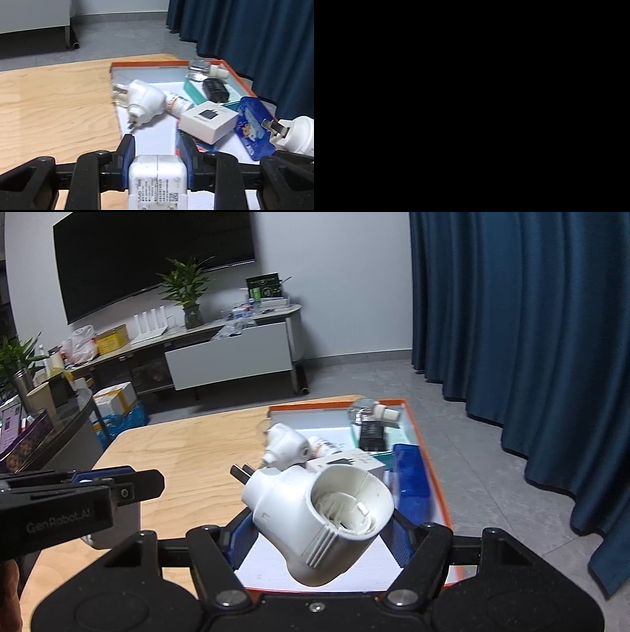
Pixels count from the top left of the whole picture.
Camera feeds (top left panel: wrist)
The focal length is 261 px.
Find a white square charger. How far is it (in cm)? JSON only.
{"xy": [158, 183], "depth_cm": 10.4}
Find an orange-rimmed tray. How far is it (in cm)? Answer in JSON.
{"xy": [145, 63], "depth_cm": 45.8}
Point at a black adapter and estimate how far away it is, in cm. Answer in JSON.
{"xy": [217, 90], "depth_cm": 39.6}
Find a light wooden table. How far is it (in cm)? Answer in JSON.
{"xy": [2, 108], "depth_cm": 37.1}
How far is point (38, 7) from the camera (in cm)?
106.8
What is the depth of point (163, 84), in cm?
48.0
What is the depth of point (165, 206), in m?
0.103
